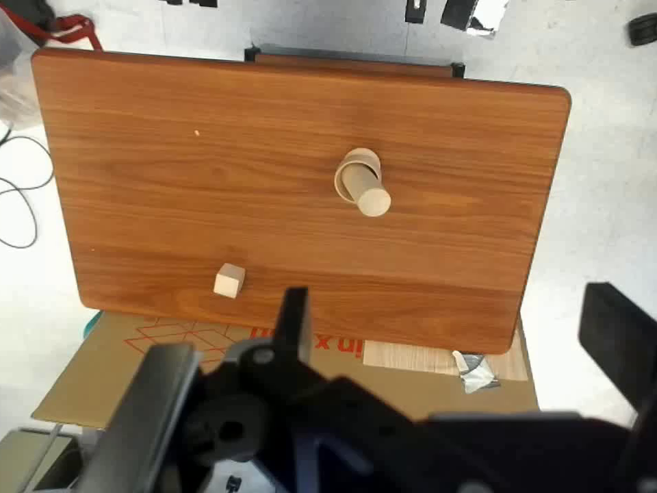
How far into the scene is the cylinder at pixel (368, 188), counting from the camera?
18.4in
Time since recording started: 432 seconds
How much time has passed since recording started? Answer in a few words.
432 seconds
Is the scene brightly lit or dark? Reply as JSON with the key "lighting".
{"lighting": "brightly lit"}
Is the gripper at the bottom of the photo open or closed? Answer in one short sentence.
The gripper looks open, with a wide gap between its dark fingers.
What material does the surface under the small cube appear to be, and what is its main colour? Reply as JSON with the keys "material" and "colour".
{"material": "wood", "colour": "reddish brown"}
